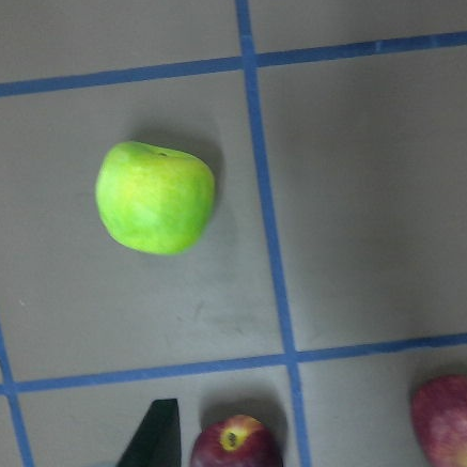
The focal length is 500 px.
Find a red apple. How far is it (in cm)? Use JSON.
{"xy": [235, 451], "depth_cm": 37.6}
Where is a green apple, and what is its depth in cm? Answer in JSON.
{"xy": [154, 190], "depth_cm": 32.4}
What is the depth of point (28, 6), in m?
0.366
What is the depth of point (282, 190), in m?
0.395
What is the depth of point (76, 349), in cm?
41.4
